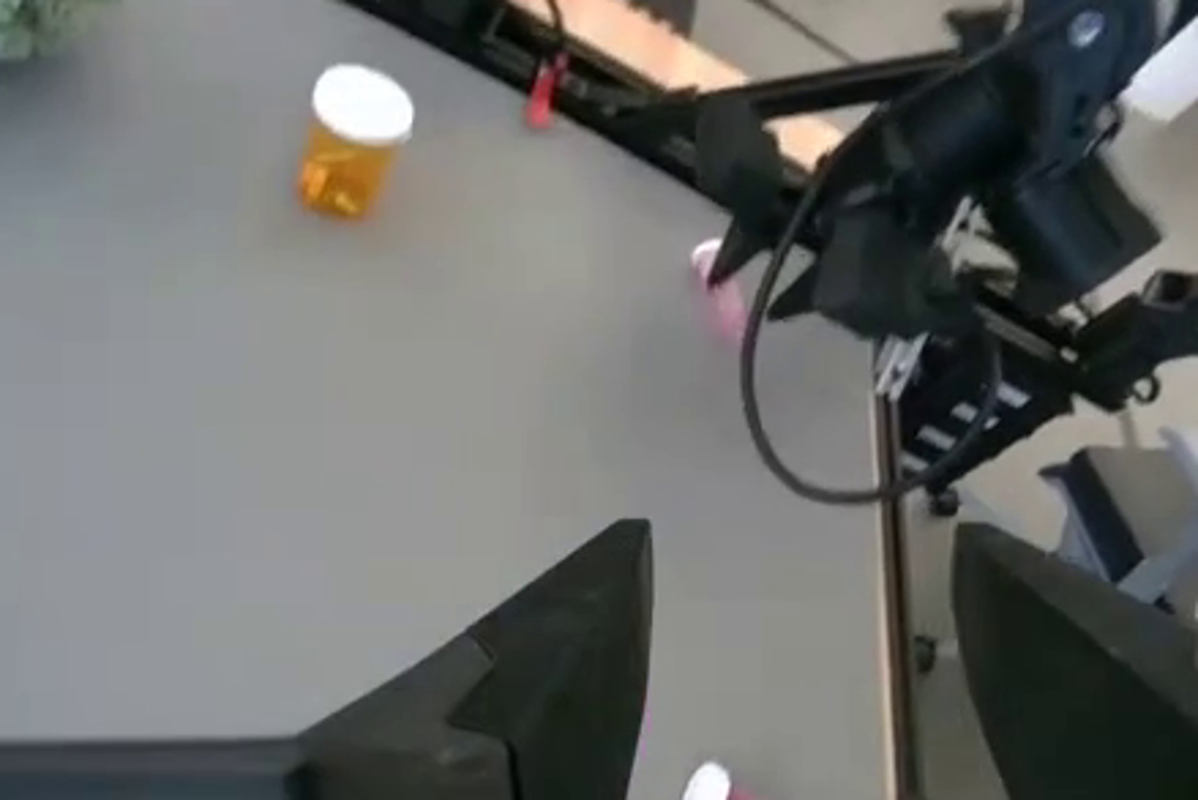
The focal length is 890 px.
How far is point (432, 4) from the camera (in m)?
0.548
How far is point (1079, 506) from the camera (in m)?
1.499
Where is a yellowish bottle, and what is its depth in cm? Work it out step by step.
Position in the image: (364, 107)
Opposite edges: (346, 218), (368, 69)
Apparent span = sqrt((368 - 346)^2 + (218 - 69)^2) = 151 px
True span: about 7.5 cm
Depth = focal length * true span / apparent span = 890 * 7.5 / 151 = 44.2 cm
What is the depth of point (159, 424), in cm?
35.8
